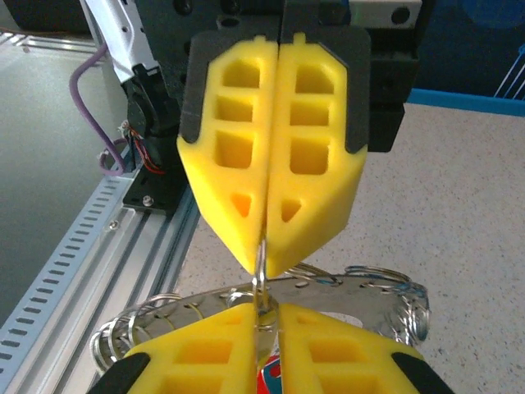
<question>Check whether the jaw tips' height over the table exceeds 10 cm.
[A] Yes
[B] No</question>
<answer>A</answer>
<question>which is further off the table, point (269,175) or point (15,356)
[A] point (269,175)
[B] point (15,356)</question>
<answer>A</answer>
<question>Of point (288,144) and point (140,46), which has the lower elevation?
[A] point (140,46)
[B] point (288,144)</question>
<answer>A</answer>
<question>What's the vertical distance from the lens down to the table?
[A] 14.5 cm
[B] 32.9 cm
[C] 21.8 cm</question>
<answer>B</answer>
